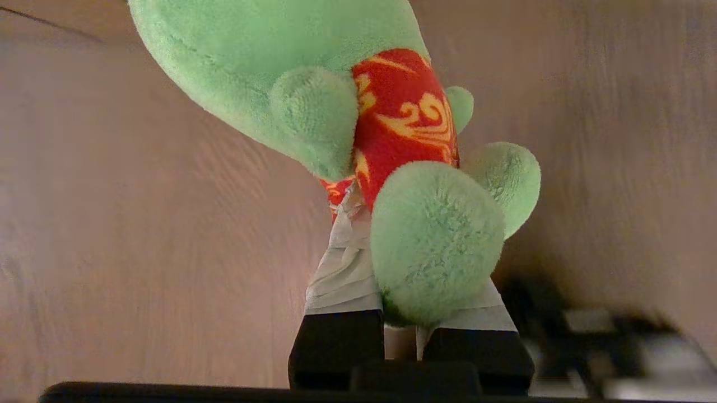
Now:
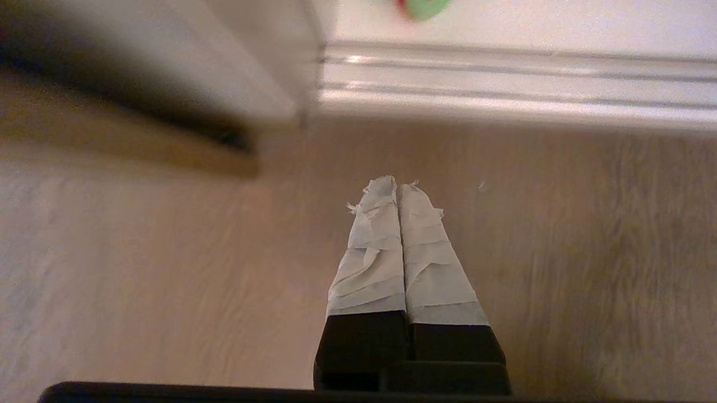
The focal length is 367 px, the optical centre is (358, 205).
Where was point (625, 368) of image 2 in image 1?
[573, 226]
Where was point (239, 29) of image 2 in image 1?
out of view
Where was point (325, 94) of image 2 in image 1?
out of view
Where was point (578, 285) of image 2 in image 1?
[538, 151]
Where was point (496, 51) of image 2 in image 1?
out of view
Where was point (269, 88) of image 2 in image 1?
out of view
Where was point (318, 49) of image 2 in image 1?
out of view
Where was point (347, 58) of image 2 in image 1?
out of view
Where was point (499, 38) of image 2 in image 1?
out of view
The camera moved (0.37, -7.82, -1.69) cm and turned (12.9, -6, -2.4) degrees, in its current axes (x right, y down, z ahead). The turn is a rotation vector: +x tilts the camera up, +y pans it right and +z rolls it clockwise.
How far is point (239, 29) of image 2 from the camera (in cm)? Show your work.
In image 1: out of view, so can't triangulate
Depth ≈ 32.0 cm
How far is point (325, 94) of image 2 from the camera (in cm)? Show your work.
In image 1: out of view, so can't triangulate
Depth ≈ 57.8 cm
